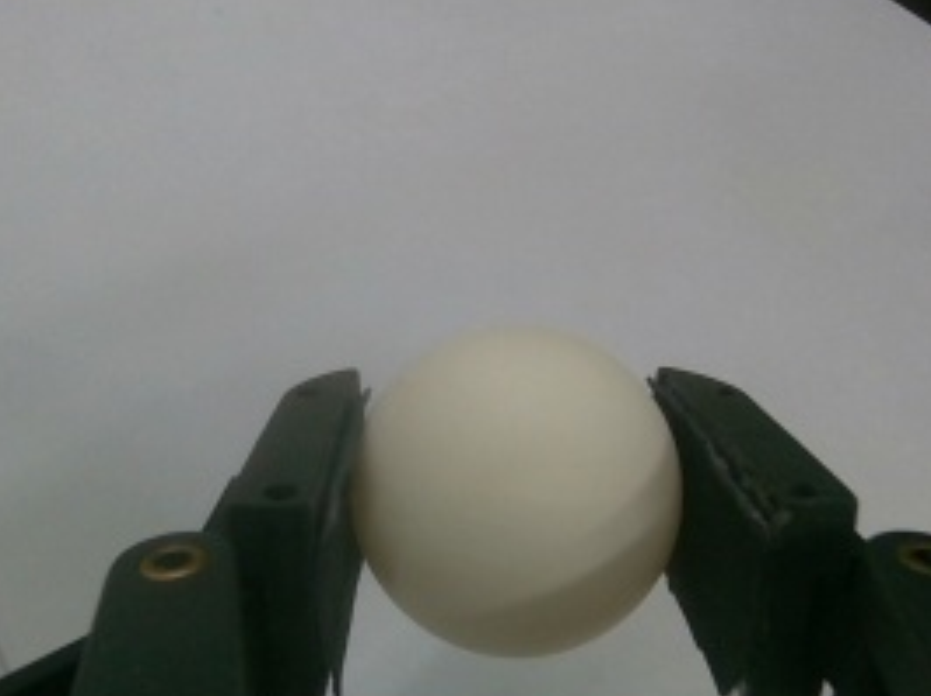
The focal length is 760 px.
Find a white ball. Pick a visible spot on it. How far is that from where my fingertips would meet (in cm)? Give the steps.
Where the fingertips would meet: at (499, 435), depth ≈ 11.4 cm
White ball: at (516, 491), depth ≈ 6.7 cm
Ahead = object depth - fingertip depth = 6.7 - 11.4 = -4.7 cm
Right of the fingertips ≈ -0.2 cm
Down from the fingertips ≈ 0.2 cm
Total distance = √(ahead² + right² + down²) = √((-4.7)² + (-0.2)² + 0.2²) = 4.7 cm
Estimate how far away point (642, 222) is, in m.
0.291
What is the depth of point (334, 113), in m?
0.288
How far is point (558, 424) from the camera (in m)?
0.067
